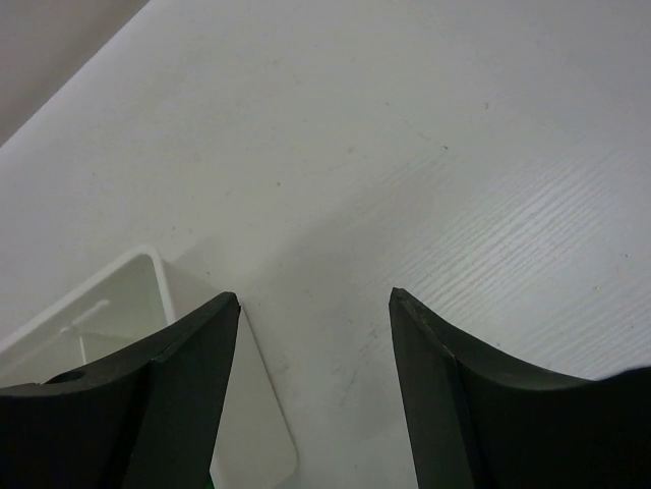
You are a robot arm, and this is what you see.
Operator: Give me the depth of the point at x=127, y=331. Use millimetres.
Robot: about 282mm
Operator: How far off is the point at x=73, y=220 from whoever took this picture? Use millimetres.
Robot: about 394mm
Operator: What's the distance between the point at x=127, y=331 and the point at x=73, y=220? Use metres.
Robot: about 0.179m
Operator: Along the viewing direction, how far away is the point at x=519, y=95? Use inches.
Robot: about 10.0in
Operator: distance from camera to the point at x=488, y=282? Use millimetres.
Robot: about 229mm
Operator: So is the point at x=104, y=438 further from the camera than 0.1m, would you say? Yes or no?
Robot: no
